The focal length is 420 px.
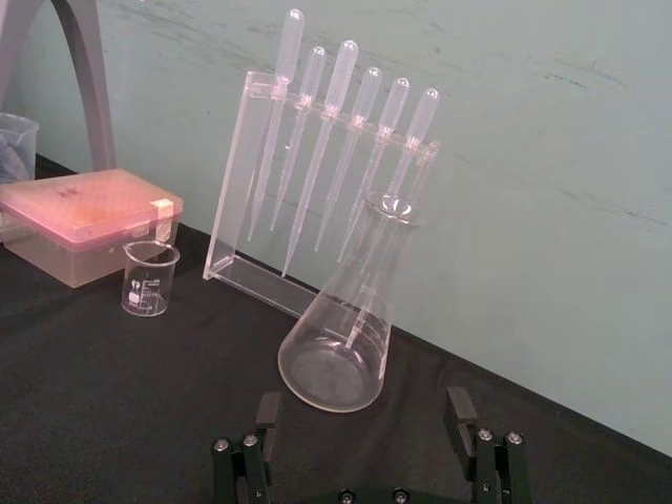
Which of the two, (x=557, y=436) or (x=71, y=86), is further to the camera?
(x=71, y=86)

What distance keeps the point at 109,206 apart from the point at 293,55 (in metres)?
0.197

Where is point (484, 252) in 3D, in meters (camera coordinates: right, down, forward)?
(0.217, -0.009, 0.620)

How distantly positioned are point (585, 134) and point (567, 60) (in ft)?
0.312

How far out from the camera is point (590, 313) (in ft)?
1.961

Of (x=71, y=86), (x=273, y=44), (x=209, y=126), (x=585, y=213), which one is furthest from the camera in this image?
(x=71, y=86)

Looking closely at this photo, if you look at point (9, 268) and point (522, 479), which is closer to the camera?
point (522, 479)

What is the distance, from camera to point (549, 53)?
513 mm

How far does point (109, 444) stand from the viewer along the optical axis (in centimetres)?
22.8

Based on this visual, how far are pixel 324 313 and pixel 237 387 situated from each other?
8.1 centimetres

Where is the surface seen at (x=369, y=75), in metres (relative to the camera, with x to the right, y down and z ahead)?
(0.022, -0.137, 0.308)

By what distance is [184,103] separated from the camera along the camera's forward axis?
71.8cm

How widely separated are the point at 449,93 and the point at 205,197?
0.466 m

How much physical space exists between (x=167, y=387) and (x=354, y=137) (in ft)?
0.743

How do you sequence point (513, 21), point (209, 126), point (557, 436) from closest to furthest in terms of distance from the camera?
point (557, 436)
point (513, 21)
point (209, 126)

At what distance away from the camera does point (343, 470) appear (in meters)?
0.262

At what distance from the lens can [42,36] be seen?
29.82 inches

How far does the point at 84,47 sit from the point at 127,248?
0.179 m

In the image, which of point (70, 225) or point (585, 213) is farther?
point (585, 213)

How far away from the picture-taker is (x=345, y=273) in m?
0.286

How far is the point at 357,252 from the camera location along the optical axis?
0.276 meters

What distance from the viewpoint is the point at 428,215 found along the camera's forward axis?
2.077 feet

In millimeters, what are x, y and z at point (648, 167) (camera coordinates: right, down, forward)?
(388, -115, 516)
